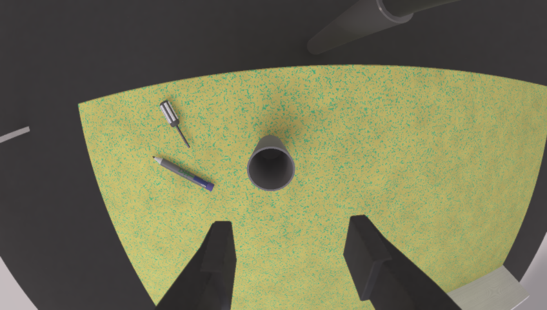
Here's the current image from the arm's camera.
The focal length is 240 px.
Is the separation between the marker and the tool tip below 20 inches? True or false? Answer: True
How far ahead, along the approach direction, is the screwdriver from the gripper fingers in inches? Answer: 13.4 inches
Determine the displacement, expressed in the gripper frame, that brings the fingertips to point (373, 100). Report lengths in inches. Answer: Right: 7.9 inches, up: 1.0 inches, forward: 14.1 inches
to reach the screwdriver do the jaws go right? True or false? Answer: False
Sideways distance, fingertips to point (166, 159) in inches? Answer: Left: 8.6 inches
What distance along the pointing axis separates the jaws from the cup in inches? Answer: 12.9 inches
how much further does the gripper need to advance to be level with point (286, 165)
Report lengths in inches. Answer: 11.3 inches
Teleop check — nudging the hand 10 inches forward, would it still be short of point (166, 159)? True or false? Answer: True
